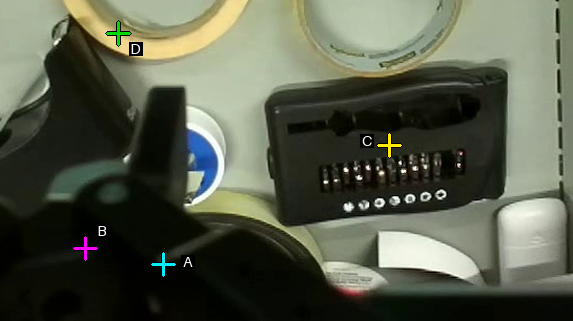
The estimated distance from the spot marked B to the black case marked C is 32.9 cm.
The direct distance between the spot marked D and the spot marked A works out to 29.8 cm.
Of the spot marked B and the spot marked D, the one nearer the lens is the spot marked B.
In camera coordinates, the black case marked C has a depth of 42.9 cm.
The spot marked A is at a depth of 9.4 cm.
